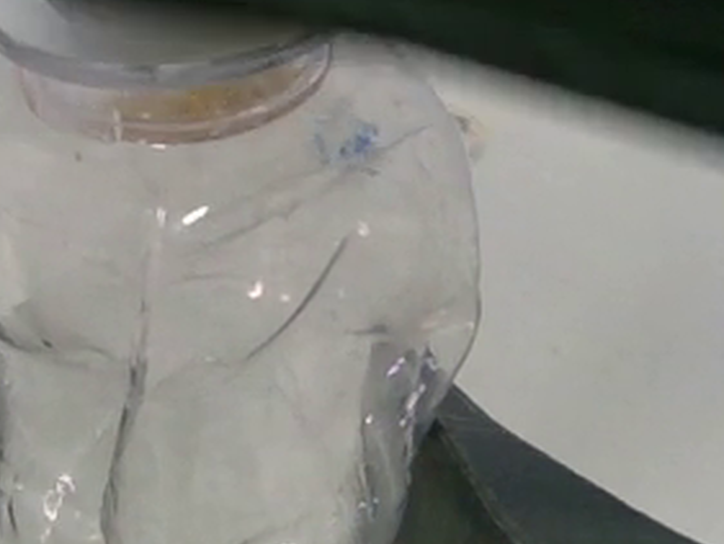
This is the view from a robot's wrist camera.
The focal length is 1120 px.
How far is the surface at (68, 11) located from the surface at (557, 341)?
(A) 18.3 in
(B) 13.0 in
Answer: A
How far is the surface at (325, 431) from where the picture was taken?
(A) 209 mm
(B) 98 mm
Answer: B
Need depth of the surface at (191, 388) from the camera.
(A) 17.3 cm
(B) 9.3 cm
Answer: B
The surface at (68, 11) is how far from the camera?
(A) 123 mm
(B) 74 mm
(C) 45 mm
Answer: B
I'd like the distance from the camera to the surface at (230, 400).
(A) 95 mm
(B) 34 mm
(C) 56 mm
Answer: A
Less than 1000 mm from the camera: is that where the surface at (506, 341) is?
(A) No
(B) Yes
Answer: B
